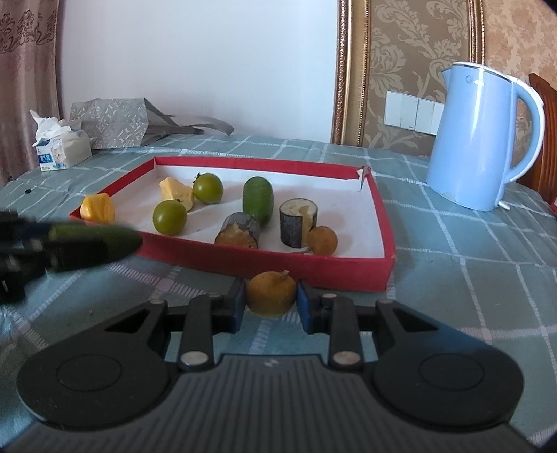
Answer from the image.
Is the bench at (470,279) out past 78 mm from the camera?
Yes.

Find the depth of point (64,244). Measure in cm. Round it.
11 cm.

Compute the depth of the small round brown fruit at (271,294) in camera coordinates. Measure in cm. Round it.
12 cm.

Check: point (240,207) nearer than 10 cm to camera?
No.

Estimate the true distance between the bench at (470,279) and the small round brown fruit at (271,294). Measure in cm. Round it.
21 cm.

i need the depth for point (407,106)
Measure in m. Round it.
0.55 m.

